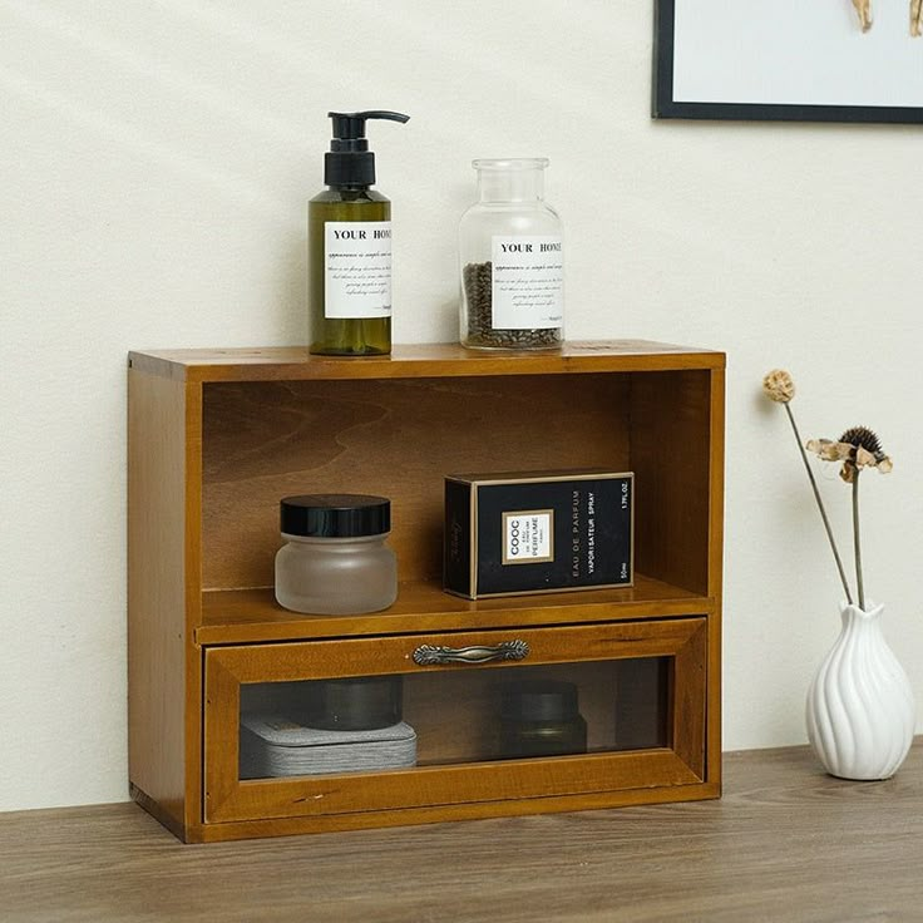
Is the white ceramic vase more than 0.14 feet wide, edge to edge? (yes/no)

Yes

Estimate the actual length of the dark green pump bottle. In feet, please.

0.5

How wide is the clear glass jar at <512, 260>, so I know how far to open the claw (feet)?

0.2

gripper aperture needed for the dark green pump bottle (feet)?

0.2

